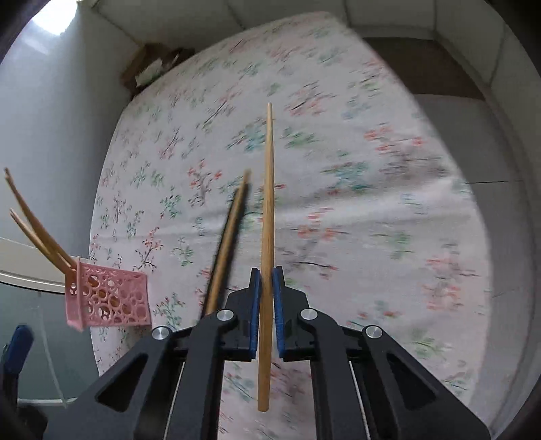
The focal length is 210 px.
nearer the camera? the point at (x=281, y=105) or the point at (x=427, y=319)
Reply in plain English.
Weighing the point at (x=281, y=105) against the point at (x=427, y=319) for camera distance, the nearer is the point at (x=427, y=319).
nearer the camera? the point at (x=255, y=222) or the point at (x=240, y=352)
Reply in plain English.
Weighing the point at (x=255, y=222) against the point at (x=240, y=352) for camera distance, the nearer is the point at (x=240, y=352).
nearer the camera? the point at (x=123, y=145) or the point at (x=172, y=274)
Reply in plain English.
Weighing the point at (x=123, y=145) against the point at (x=172, y=274) for camera distance, the nearer is the point at (x=172, y=274).
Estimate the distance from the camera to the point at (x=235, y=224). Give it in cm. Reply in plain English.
From the lens, the point at (x=235, y=224) is about 19.4 cm away.
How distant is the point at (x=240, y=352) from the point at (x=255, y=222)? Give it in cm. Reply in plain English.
The segment joining the point at (x=255, y=222) and the point at (x=240, y=352) has a length of 13.0 cm.
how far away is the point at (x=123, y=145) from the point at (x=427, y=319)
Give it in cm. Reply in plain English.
In the real scene, the point at (x=427, y=319) and the point at (x=123, y=145) are separated by 53.9 cm, point to point.
